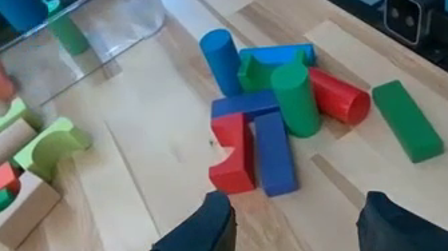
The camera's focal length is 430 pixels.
> I need the approach-axis distance from the fingertips to the green bar located at (421,143). I need it in inches.
7.8
> From the wrist camera, does the green bar located at (421,143) show up left or right of the gripper?
right
> What lateral offset do the fingertips have to make up to be aligned with the red block located at (232,174)? I need it in inches.
left by 1.1
